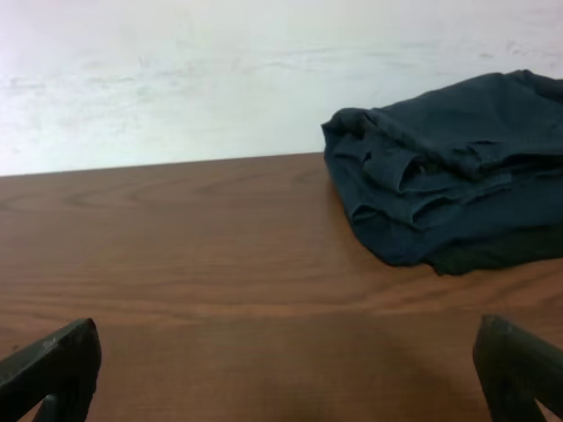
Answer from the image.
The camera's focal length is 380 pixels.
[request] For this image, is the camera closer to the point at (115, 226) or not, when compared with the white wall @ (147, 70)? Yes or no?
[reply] Yes.
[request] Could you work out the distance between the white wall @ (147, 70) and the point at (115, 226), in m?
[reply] 0.239 metres.
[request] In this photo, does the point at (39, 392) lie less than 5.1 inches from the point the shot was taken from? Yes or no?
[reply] Yes.
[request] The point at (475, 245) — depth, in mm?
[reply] 343 millimetres.
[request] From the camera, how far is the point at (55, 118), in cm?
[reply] 59.8 centimetres.
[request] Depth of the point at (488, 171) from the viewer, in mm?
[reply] 323 millimetres.
